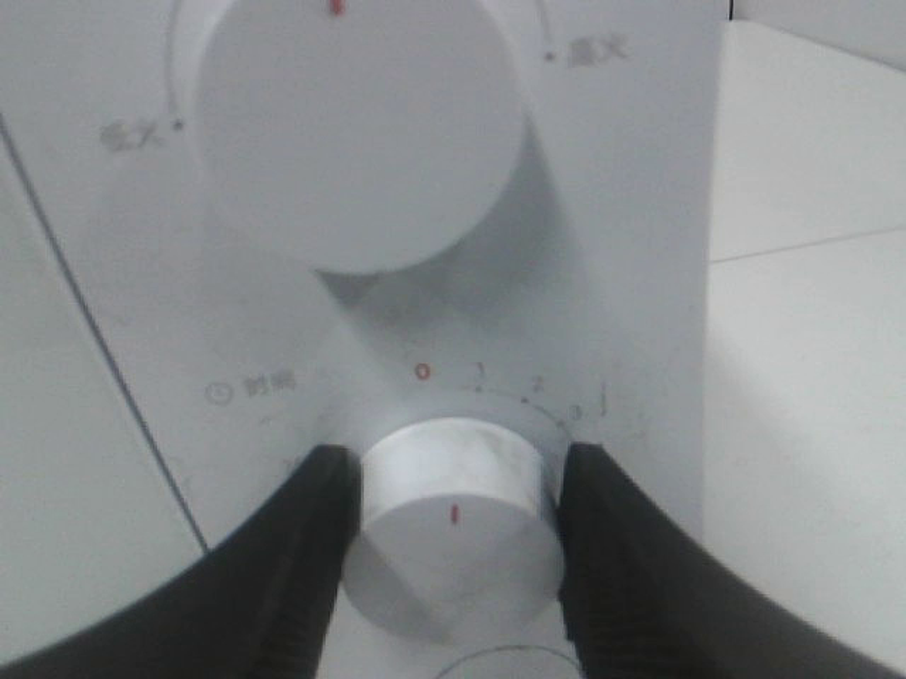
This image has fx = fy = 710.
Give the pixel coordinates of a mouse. Not found
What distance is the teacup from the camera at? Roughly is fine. Teacup not visible
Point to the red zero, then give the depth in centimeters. (421,372), 11 cm
